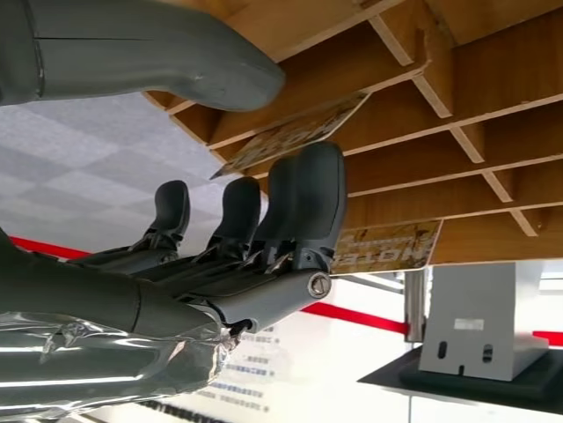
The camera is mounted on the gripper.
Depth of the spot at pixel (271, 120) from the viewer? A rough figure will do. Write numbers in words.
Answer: Sixteen centimetres
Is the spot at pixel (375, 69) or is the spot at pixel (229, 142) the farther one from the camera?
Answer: The spot at pixel (229, 142)
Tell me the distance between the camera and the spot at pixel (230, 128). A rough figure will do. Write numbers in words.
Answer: Eighteen centimetres
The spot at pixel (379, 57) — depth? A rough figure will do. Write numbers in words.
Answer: Fourteen centimetres
